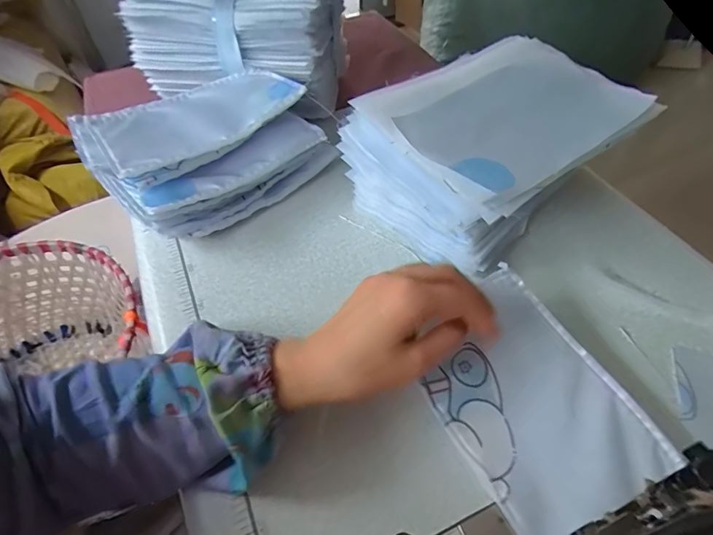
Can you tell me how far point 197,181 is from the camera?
44.0 centimetres

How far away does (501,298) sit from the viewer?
0.365m

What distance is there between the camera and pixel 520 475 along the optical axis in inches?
11.94

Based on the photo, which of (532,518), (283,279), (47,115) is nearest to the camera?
(532,518)

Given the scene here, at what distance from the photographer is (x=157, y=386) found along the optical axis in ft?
0.971

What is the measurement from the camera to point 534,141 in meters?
0.367

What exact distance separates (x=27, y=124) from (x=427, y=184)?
5.004 feet

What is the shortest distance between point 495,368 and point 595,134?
217mm

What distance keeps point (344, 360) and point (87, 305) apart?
794 mm

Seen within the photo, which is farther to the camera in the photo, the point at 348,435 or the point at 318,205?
the point at 318,205

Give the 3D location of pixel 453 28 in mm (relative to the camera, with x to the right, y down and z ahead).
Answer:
(401, -994, 1817)

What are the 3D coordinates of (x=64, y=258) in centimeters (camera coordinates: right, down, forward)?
(-53.5, -1.7, 80.3)

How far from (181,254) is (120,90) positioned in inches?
16.78

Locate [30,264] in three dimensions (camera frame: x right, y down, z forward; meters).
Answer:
(-0.598, -0.005, 0.804)

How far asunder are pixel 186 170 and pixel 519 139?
12.29 inches

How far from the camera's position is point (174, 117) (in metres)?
0.479

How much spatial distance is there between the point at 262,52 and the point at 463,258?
339 mm

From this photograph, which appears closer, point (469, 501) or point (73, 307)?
point (469, 501)

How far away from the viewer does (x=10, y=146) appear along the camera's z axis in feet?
4.449

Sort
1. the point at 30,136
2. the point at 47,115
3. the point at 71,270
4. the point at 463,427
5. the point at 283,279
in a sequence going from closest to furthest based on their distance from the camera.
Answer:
the point at 463,427 < the point at 283,279 < the point at 71,270 < the point at 30,136 < the point at 47,115

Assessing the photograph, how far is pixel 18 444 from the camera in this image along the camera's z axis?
272 mm

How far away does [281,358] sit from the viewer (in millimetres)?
294
